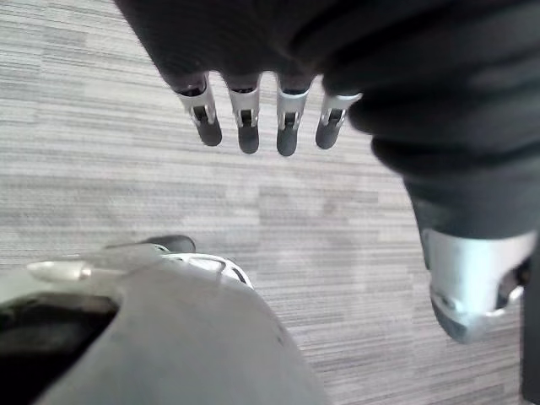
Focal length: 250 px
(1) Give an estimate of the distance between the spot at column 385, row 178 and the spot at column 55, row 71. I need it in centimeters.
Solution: 80.1 centimeters
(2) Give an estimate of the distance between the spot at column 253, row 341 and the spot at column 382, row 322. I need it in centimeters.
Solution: 70.9 centimeters
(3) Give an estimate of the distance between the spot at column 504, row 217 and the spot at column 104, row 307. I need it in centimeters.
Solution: 16.7 centimeters
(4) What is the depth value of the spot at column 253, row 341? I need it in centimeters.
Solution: 12.6 centimeters
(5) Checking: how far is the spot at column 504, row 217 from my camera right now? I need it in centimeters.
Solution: 6.9 centimeters
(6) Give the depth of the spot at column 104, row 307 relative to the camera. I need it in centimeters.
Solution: 12.9 centimeters
